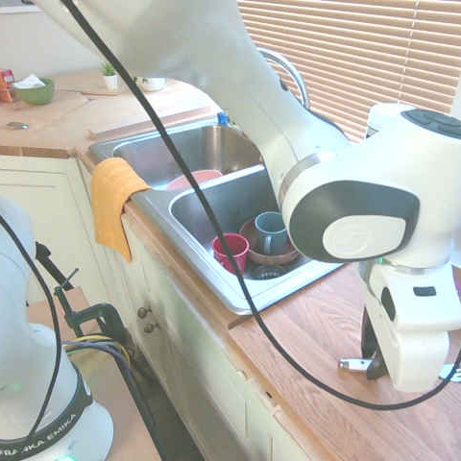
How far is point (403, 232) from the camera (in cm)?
31.4
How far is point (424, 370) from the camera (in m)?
0.357
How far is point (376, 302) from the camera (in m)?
0.437
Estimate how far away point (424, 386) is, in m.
0.369
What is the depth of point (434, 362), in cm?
35.4
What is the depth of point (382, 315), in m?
0.417
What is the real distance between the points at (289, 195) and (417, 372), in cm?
20.9
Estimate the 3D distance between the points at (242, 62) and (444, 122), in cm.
17.5
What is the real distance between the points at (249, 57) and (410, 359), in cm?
31.1
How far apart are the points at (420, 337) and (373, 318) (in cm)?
9.9
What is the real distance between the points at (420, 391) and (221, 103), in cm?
34.1
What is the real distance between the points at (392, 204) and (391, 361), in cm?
18.4
